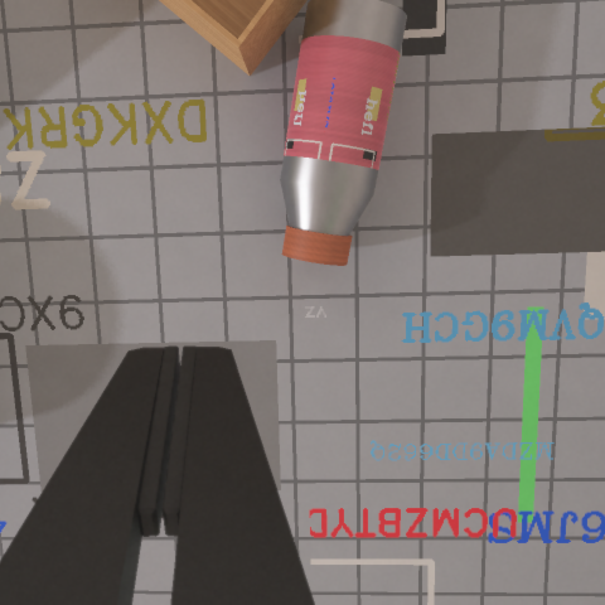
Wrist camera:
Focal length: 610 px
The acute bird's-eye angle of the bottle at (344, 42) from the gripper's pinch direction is 81°.
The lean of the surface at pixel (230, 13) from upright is 90°.
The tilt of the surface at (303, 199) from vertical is 52°.
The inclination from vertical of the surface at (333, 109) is 80°.
